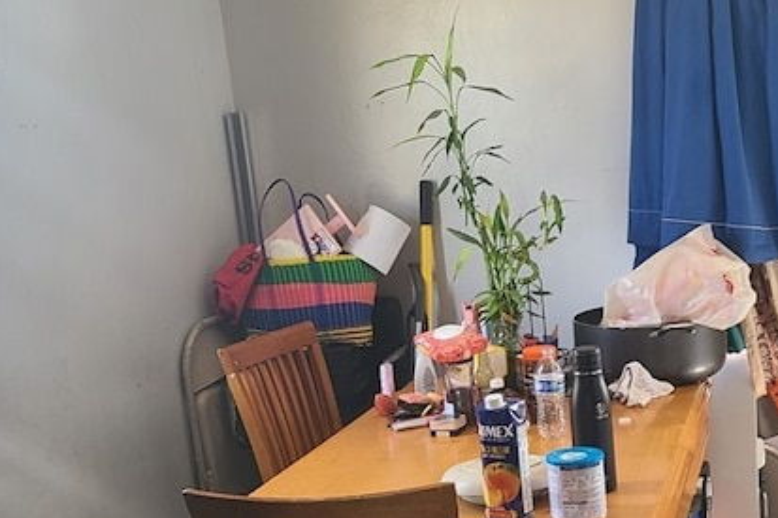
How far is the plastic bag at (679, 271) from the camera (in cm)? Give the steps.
Opposite edges: (606, 291), (755, 291)
Physical size across the view: about 37.9 cm
Apparent size = 755 - 606 = 149 px
Focal length: about 1130 px
Distance from the camera = focal length * physical size / apparent size = 1130 * 37.9 / 149 = 287.4 cm
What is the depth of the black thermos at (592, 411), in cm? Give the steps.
Opposite edges: (596, 347), (606, 493)
Physical size across the view: about 27.4 cm
Apparent size = sqrt((606 - 596)^2 + (493 - 347)^2) = 146 px
Distance from the camera = focal length * physical size / apparent size = 1130 * 27.4 / 146 = 212.1 cm
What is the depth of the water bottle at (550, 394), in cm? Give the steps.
Opposite edges: (545, 356), (554, 445)
Physical size across the view: about 19.3 cm
Apparent size = sqrt((554 - 545)^2 + (445 - 356)^2) = 89 px
Distance from the camera = focal length * physical size / apparent size = 1130 * 19.3 / 89 = 245.0 cm
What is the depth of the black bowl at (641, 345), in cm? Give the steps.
Opposite edges: (573, 339), (724, 364)
Physical size across the view: about 37.1 cm
Apparent size = sqrt((724 - 573)^2 + (364 - 339)^2) = 153 px
Distance from the camera = focal length * physical size / apparent size = 1130 * 37.1 / 153 = 274.0 cm
